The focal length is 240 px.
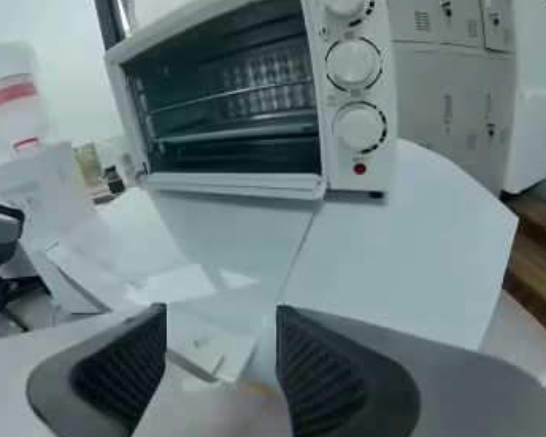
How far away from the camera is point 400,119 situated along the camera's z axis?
0.754 meters

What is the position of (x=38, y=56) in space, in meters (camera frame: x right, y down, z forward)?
(-1.339, -0.951, 0.782)

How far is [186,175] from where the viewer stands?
37.0cm

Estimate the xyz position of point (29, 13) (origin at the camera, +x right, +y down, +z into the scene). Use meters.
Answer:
(-1.370, -1.206, 0.626)

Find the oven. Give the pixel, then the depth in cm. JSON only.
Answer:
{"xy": [259, 73], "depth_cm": 45.9}

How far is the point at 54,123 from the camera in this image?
0.728 m

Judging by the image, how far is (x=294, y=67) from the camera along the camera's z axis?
43.1cm

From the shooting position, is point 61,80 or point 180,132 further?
point 61,80

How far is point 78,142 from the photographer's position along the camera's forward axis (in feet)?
3.707

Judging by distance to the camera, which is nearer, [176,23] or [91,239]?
[176,23]

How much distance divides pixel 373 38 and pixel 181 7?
0.754 ft

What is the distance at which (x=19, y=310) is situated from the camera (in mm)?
928

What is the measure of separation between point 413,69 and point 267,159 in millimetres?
699

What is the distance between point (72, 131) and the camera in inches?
42.52

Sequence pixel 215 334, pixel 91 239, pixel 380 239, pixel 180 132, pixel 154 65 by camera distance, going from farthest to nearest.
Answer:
1. pixel 180 132
2. pixel 154 65
3. pixel 91 239
4. pixel 380 239
5. pixel 215 334

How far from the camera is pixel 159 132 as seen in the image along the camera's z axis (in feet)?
1.315

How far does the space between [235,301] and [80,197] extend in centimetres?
109.8

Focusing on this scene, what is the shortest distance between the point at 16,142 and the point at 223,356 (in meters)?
1.121
